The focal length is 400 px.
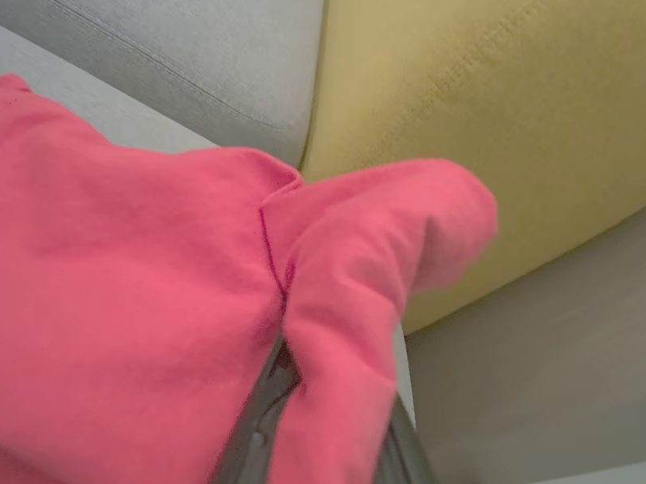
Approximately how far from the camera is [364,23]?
2.043ft

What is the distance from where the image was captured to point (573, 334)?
44.8 cm

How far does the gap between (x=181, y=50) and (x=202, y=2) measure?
9.6cm

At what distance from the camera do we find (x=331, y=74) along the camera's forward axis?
2.085 ft

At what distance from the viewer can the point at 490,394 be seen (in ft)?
1.618

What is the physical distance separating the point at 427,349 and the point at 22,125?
58.8 centimetres

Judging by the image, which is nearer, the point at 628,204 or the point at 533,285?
the point at 628,204

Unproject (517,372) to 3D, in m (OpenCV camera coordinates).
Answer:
(0.243, 0.163, 0.480)

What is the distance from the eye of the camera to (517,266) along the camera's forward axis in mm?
486

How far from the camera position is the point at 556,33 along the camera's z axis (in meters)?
0.328

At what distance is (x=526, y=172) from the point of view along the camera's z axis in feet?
1.284

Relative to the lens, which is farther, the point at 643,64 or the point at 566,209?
the point at 566,209

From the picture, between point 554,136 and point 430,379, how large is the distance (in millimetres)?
375

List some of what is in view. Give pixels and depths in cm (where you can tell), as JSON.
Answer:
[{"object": "garment", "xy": [45, 286]}, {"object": "yellow back cushion", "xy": [511, 87], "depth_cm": 34.9}]

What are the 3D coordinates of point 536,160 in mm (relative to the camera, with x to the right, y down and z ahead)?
(201, -76, 383)

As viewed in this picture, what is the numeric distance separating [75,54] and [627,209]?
561mm

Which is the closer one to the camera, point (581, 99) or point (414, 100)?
point (581, 99)

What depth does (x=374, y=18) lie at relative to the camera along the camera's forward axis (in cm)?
59.8
